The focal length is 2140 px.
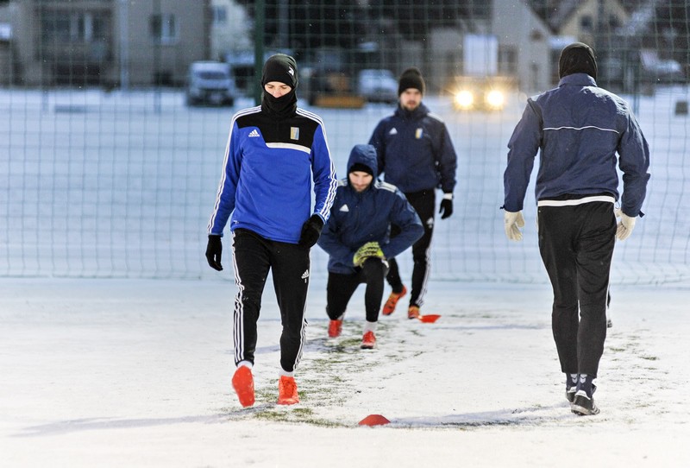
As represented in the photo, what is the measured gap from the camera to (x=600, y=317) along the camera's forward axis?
9336 millimetres

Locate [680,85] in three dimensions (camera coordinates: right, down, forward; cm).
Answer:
(578, -255, 3684)

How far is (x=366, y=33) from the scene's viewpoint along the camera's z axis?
51094 mm

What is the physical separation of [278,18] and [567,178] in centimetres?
3747

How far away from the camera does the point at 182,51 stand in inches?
2756

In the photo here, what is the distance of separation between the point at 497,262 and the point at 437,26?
42.4 metres

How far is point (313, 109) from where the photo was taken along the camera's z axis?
46719mm

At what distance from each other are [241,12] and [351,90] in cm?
2326

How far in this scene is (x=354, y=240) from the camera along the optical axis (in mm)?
12891

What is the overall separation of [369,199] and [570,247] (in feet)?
11.7

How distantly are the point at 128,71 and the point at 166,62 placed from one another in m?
6.45

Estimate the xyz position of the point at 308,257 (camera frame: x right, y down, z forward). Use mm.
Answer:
(-168, 109, 9812)

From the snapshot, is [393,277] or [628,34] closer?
[393,277]

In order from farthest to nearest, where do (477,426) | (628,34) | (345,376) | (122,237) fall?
(628,34) > (122,237) > (345,376) > (477,426)

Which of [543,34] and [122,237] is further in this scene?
[543,34]

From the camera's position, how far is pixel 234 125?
9586 mm

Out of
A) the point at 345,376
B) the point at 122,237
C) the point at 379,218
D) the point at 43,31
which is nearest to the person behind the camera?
the point at 345,376

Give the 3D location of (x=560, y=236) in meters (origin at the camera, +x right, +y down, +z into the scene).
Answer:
(0.94, 0.01, 9.34)

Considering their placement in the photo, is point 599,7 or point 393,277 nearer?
point 393,277

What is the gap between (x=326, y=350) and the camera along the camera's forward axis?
40.2 feet

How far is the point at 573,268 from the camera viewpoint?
9.44m

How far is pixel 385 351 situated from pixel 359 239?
0.96m

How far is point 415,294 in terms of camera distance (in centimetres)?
1460
